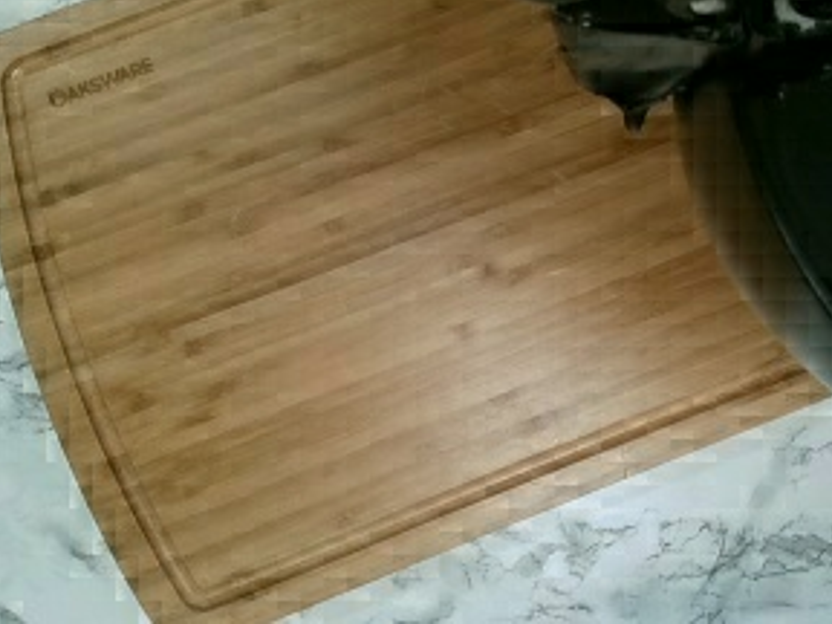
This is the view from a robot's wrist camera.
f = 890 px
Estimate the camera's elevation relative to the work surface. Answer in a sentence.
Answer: The lens's height over the work surface is 16.7 inches.
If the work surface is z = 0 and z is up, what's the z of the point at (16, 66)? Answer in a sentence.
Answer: Measured up from the work surface, the point at (16, 66) is at 0.8 inches.
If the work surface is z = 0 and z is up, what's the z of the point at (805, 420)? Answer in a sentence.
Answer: Relative to the work surface, the height of the point at (805, 420) is 0.0 inches.
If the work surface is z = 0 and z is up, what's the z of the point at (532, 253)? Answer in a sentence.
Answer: Relative to the work surface, the height of the point at (532, 253) is 0.7 inches.
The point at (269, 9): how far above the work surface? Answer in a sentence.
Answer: Relative to the work surface, the height of the point at (269, 9) is 0.7 inches.
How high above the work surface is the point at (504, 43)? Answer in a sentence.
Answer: Relative to the work surface, the height of the point at (504, 43) is 0.7 inches.
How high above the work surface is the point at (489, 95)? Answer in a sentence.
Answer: Relative to the work surface, the height of the point at (489, 95) is 0.7 inches.
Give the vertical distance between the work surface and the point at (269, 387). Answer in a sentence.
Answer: Measured up from the work surface, the point at (269, 387) is at 0.7 inches.
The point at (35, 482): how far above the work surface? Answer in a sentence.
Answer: The point at (35, 482) is 0.0 inches above the work surface.
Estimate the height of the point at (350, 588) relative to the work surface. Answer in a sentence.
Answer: The point at (350, 588) is 0.6 inches above the work surface.
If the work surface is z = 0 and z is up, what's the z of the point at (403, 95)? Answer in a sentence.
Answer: The point at (403, 95) is 0.7 inches above the work surface.
